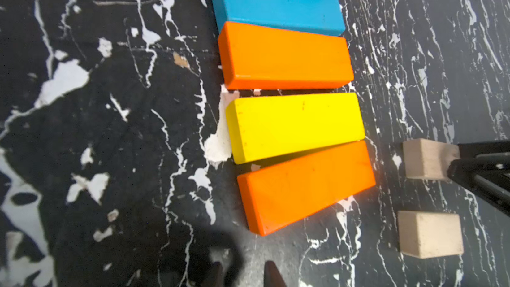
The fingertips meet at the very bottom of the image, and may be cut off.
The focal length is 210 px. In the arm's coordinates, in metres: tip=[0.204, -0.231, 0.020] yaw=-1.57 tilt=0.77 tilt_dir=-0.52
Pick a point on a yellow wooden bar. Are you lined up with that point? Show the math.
Yellow wooden bar: at (294, 126)
Going straight down, the gripper lands at: (235, 265)
Offset right in the picture ≈ 0.026 m
Offset up in the picture ≈ 0.066 m
Picture right, in the arm's axes = (cos(yaw), sin(yaw)) = (cos(-1.57), sin(-1.57)) = (0.001, -1.000)
Picture up, in the arm's axes = (-sin(yaw), cos(yaw)) = (1.000, 0.001)
Move = offset right × picture right + offset up × picture up = 0.026 × (0.001, -1.000) + 0.066 × (1.000, 0.001) = (0.066, -0.026) m
New position = tip + move = (0.204, -0.231) + (0.066, -0.026) = (0.270, -0.257) m
Length of the move = √(0.066² + (-0.026)²) = 0.071 m
Lined up (within 0.02 m)? 0.071 ≥ 0.02, so no
